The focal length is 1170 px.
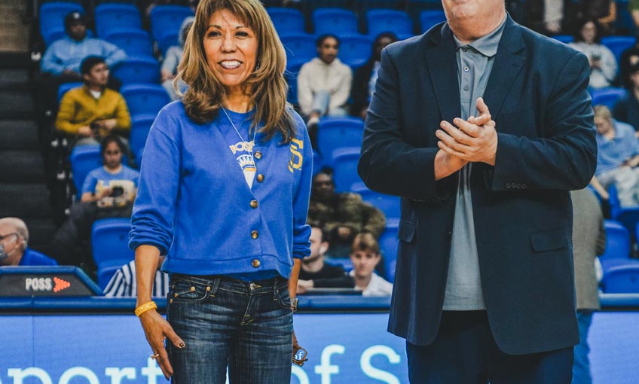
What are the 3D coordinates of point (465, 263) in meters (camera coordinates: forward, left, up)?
(3.11, -0.39, -0.19)

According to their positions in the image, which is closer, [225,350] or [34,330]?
[225,350]

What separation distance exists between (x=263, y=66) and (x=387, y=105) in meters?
0.36

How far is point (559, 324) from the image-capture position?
3.09 meters

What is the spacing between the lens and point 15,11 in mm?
12340

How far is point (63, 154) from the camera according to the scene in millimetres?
9548

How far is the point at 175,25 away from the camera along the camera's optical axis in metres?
11.3

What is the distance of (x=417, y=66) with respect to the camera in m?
3.25

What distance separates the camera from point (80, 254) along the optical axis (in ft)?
26.7

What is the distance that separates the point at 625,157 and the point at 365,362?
5.21 m

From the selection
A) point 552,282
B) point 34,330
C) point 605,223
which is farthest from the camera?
point 605,223

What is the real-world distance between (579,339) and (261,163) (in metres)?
0.98

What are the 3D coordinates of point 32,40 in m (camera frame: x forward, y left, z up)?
(11.26, 2.75, 1.45)

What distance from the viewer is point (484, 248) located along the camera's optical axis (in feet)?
10.1

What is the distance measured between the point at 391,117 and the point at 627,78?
7973 mm

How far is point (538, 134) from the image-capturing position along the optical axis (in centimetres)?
318

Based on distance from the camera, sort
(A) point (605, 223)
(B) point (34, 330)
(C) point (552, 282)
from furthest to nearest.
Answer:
(A) point (605, 223) > (B) point (34, 330) > (C) point (552, 282)

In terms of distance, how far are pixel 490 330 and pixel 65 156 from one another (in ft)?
23.0

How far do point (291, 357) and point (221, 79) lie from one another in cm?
80

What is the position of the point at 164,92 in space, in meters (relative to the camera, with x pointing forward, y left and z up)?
(9.91, 1.31, 0.84)

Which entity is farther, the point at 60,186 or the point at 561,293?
the point at 60,186

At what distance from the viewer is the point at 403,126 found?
3264mm

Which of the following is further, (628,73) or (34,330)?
(628,73)
